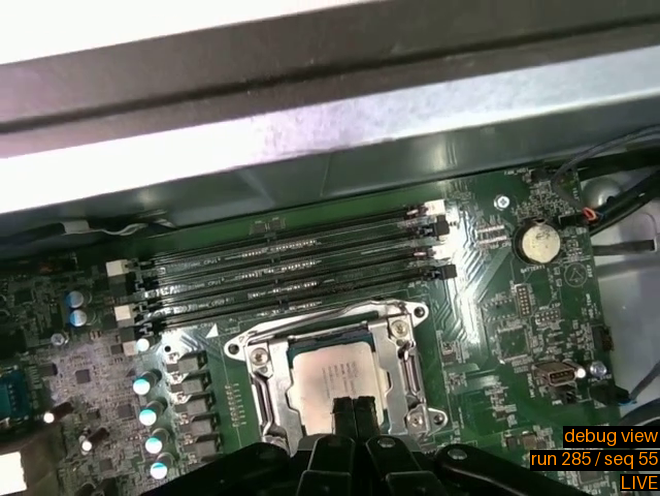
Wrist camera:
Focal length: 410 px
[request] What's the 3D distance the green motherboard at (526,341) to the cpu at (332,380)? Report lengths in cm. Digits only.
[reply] 10.4
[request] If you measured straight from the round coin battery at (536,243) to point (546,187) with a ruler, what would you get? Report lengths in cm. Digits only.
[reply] 3.1
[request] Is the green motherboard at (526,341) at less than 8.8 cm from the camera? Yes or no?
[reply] No.
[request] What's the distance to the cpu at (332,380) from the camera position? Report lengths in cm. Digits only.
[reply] 19.9
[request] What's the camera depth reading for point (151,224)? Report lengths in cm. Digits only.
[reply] 19.0
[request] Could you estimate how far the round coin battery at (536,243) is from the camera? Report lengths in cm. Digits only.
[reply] 20.6
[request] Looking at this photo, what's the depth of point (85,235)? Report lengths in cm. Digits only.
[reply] 17.5
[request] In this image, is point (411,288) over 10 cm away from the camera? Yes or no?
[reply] Yes.
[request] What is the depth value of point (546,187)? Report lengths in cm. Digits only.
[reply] 21.2
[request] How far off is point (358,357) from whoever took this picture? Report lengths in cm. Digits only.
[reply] 20.0
